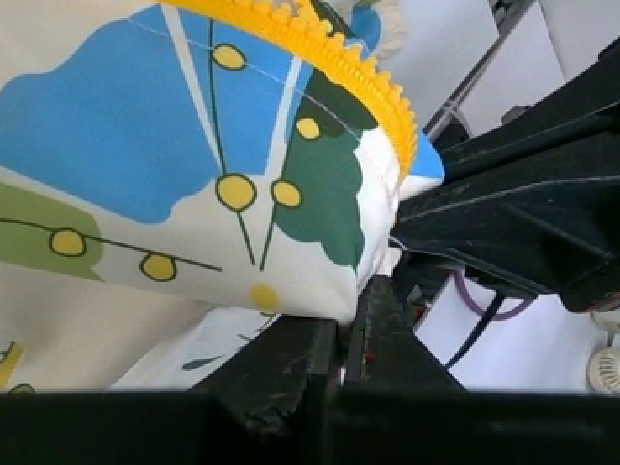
Question: Tell me the distance from the viewpoint to the surface at x=214, y=256. I need it in cm. A rough figure will do.
Answer: About 11 cm.

Question: From where this photo was taken, how far away is the surface at x=217, y=59? I need it in cm. A rough figure will do.
Answer: About 11 cm.

Question: Estimate the camera's range to the yellow zipper at pixel x=294, y=29. I need it in cm. A rough figure will do.
Answer: About 11 cm.

Question: Checking: how far is the surface at x=157, y=120 from my camera right now? I need it in cm. A rough figure will do.
Answer: About 11 cm.

